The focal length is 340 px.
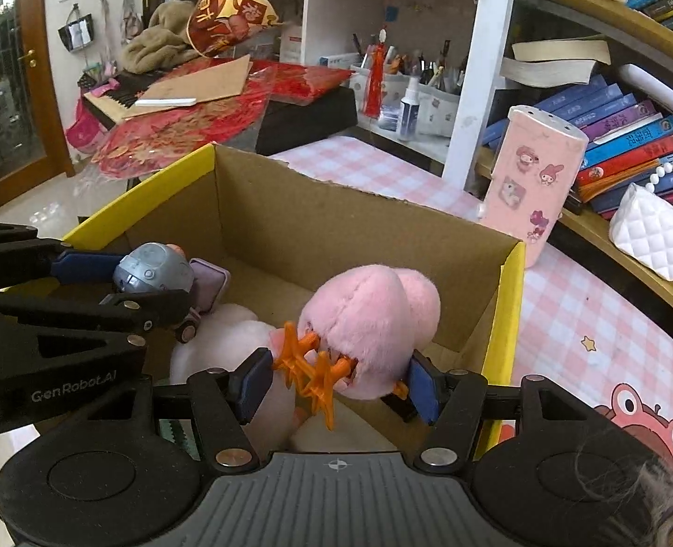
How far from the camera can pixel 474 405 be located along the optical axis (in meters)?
0.07

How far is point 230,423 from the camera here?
0.221 feet

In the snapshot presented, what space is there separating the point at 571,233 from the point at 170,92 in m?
0.76

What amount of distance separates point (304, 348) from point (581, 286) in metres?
0.37

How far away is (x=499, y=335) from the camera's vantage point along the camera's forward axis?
147mm

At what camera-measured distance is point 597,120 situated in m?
0.34

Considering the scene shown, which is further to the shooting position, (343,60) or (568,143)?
(343,60)

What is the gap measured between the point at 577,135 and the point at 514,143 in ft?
0.21

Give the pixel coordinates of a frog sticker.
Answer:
(647,429)

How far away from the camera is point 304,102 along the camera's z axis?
0.51m

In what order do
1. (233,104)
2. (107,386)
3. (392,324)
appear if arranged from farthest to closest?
(233,104) > (392,324) > (107,386)

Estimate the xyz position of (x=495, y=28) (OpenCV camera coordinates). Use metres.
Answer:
(0.191, -0.293, 0.308)

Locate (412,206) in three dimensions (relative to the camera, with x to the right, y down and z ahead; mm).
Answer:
(46, -40, 204)

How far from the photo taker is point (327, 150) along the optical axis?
51.3 centimetres

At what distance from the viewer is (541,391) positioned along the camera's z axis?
0.08m

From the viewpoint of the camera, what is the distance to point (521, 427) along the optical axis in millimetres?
63

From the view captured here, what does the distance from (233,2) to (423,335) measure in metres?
0.76

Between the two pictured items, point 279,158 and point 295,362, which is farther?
point 279,158
